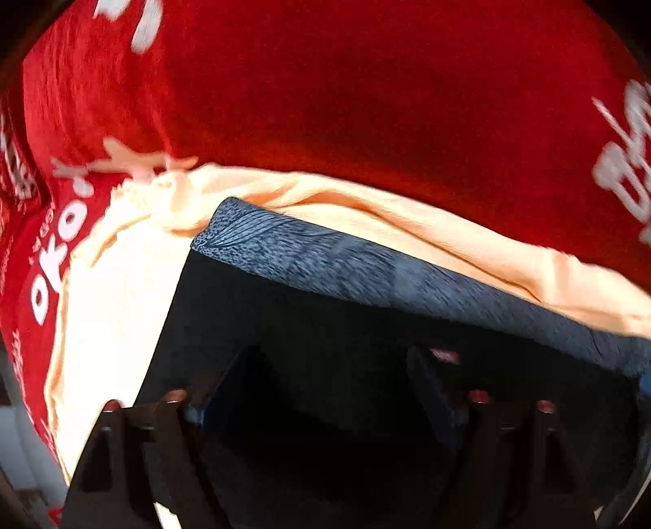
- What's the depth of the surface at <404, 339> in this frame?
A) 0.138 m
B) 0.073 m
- A) 0.138 m
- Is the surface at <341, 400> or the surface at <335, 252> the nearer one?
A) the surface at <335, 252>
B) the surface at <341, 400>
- B) the surface at <341, 400>
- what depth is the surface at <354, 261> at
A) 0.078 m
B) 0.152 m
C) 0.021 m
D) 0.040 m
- B) 0.152 m
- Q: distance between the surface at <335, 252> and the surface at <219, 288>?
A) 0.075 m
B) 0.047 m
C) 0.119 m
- A) 0.075 m
